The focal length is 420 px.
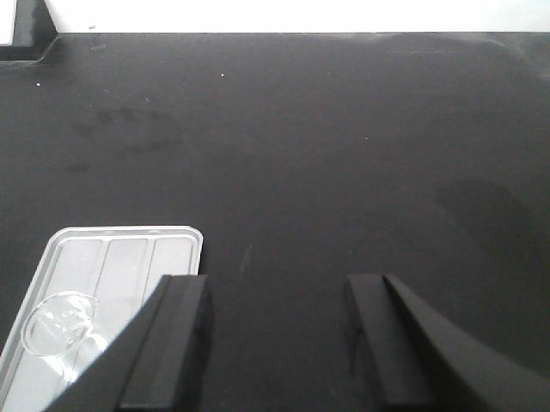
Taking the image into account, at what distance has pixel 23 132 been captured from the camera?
542mm

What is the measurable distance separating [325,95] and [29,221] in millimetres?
399

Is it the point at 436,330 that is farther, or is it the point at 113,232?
the point at 113,232

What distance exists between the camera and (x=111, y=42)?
2.290 feet

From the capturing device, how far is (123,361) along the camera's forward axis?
3.13 inches

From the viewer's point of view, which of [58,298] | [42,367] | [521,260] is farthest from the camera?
[521,260]

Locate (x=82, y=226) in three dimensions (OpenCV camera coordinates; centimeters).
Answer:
(-19.7, 3.5, 44.0)

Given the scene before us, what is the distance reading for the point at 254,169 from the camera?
500mm

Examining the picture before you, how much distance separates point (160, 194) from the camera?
1.545 feet

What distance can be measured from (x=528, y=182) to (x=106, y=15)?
66.5 cm

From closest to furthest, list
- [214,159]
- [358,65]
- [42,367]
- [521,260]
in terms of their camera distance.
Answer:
[42,367] < [521,260] < [214,159] < [358,65]

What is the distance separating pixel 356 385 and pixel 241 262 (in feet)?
0.487

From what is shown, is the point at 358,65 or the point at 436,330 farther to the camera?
the point at 358,65

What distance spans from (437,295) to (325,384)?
0.134 metres

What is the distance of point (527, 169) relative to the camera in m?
0.502

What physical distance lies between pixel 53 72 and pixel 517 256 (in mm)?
651

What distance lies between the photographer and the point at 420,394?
0.242 feet

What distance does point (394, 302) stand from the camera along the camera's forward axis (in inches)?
3.86

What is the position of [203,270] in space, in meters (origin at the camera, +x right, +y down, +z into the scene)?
(-0.068, 0.075, 0.404)

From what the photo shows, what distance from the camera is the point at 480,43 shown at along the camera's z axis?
70.3 centimetres

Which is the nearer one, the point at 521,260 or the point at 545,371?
the point at 545,371

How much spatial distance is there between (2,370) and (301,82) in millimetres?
487

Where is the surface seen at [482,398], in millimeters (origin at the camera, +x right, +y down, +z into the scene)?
(30, 30, 62)
